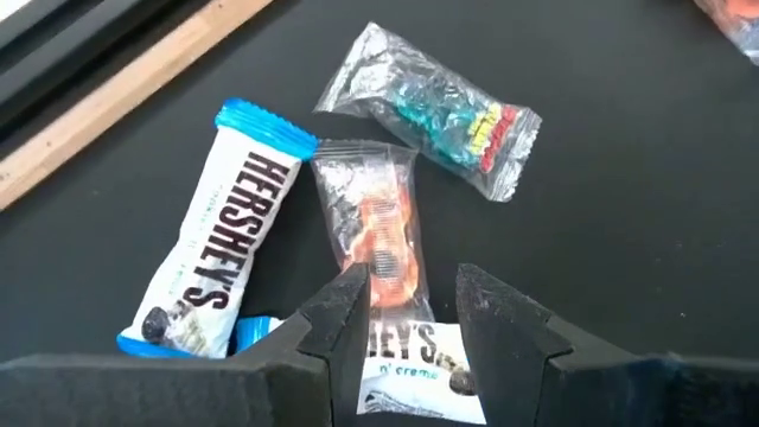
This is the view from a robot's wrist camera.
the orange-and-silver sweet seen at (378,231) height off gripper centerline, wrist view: up 0.5 centimetres
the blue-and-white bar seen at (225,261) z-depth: 12.2 centimetres
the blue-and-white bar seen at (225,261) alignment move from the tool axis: left 6.0 centimetres, up 0.0 centimetres
